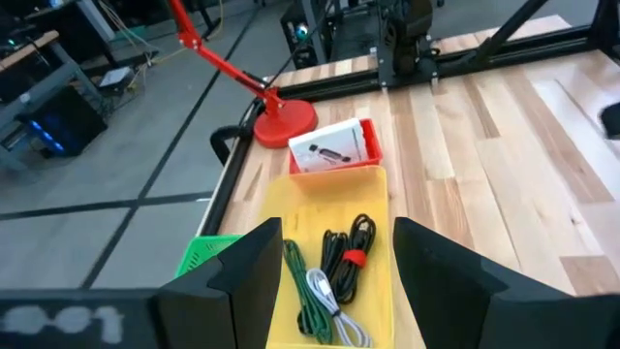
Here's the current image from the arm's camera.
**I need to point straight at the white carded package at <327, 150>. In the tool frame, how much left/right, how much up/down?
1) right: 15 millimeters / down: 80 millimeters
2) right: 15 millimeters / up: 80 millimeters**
1)

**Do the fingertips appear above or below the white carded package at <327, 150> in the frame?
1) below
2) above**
1)

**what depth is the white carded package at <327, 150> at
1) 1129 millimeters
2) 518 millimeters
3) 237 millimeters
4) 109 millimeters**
2)

